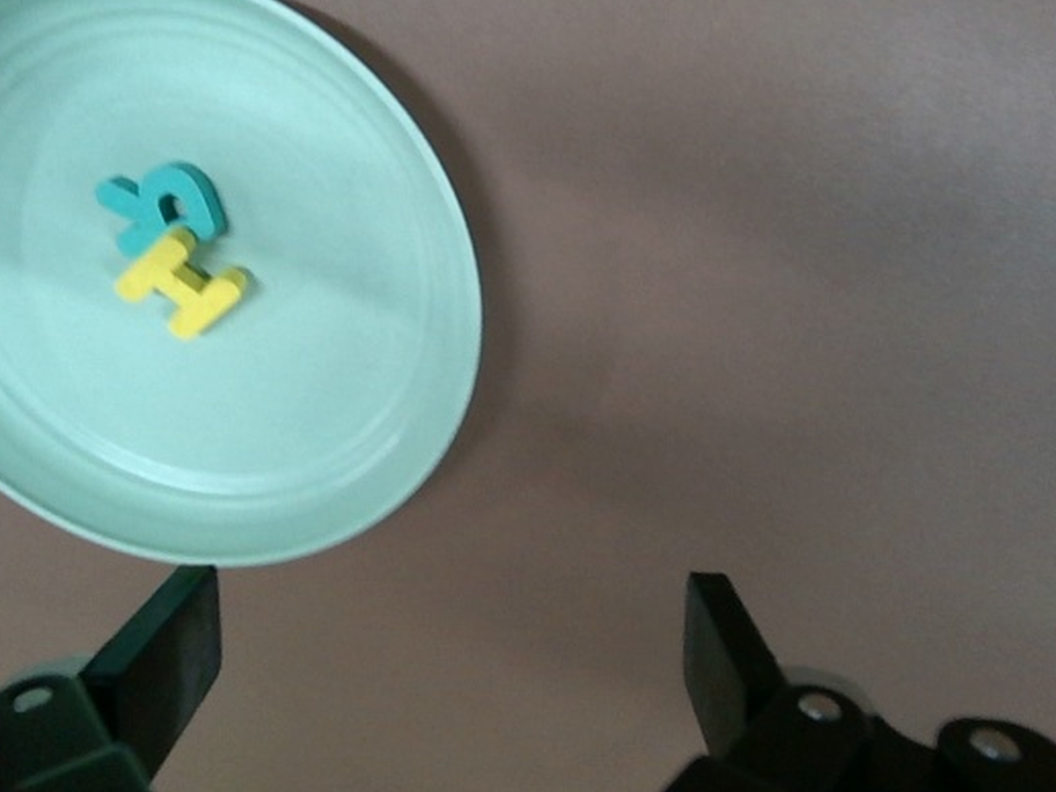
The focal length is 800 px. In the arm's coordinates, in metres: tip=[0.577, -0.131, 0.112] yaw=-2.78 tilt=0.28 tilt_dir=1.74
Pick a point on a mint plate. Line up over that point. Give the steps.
Mint plate: at (355, 426)
Going straight down, the gripper lands at: (491, 369)
Gap right in the image ~ -0.048 m
Gap up in the image ~ -0.019 m
Image right, in the arm's axes = (cos(yaw), sin(yaw)) = (cos(-2.78), sin(-2.78)) = (-0.935, -0.354)
Image up, in the arm's axes = (-sin(yaw), cos(yaw)) = (0.354, -0.935)
Move = gap right * image right + gap up * image up = -0.048 * (-0.935, -0.354) + (-0.019) * (0.354, -0.935) = (0.038, 0.035) m
Goal = tip + move = (0.577, -0.131) + (0.038, 0.035) = (0.615, -0.096) m
Distance to move = sqrt(0.038**2 + 0.035**2) = 0.052 m
Lined up already (within 0.02 m)? 0.052 >= 0.02, so no
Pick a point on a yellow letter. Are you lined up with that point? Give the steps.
Yellow letter: at (181, 283)
Going straight down, the gripper lands at: (491, 369)
Gap right in the image ~ -0.099 m
Gap up in the image ~ 0.036 m
Image right, in the arm's axes = (cos(yaw), sin(yaw)) = (cos(-2.78), sin(-2.78)) = (-0.935, -0.354)
Image up, in the arm's axes = (-sin(yaw), cos(yaw)) = (0.354, -0.935)
Move = gap right * image right + gap up * image up = -0.099 * (-0.935, -0.354) + 0.036 * (0.354, -0.935) = (0.105, 0.001) m
Goal = tip + move = (0.577, -0.131) + (0.105, 0.001) = (0.682, -0.130) m
Distance to move = sqrt(0.105**2 + 0.001**2) = 0.105 m
Lined up (within 0.02 m)? 0.105 >= 0.02, so no
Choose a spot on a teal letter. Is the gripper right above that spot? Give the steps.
Teal letter: at (160, 201)
Going straight down, the gripper lands at: (491, 369)
Gap right in the image ~ -0.103 m
Gap up in the image ~ 0.062 m
Image right, in the arm's axes = (cos(yaw), sin(yaw)) = (cos(-2.78), sin(-2.78)) = (-0.935, -0.354)
Image up, in the arm's axes = (-sin(yaw), cos(yaw)) = (0.354, -0.935)
Move = gap right * image right + gap up * image up = -0.103 * (-0.935, -0.354) + 0.062 * (0.354, -0.935) = (0.118, -0.022) m
Goal = tip + move = (0.577, -0.131) + (0.118, -0.022) = (0.695, -0.153) m
Distance to move = sqrt(0.118**2 + (-0.022)**2) = 0.120 m
Lined up (within 0.02 m)? 0.120 >= 0.02, so no
